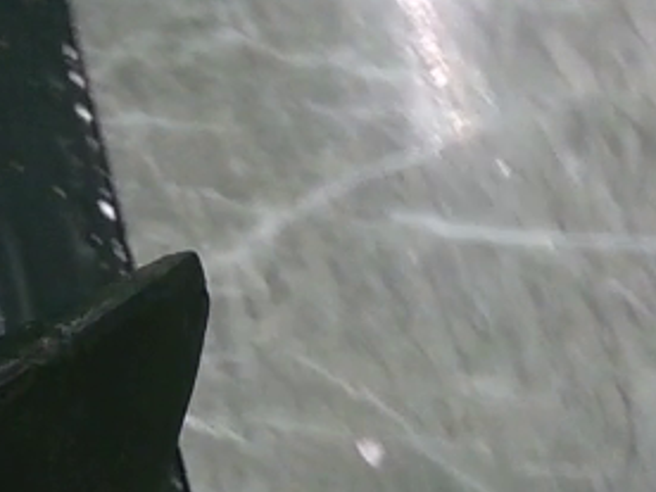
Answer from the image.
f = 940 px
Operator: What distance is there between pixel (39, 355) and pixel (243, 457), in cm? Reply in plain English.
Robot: They're about 25.1 centimeters apart.
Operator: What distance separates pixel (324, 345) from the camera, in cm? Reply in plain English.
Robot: I'd estimate 33.8 centimeters.
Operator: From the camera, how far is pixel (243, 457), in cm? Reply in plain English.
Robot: 35.3 centimeters, roughly.
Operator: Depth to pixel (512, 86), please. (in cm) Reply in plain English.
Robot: 30.6 centimeters, roughly.
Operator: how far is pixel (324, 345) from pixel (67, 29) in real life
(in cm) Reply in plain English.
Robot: It comes to 16.0 centimeters.
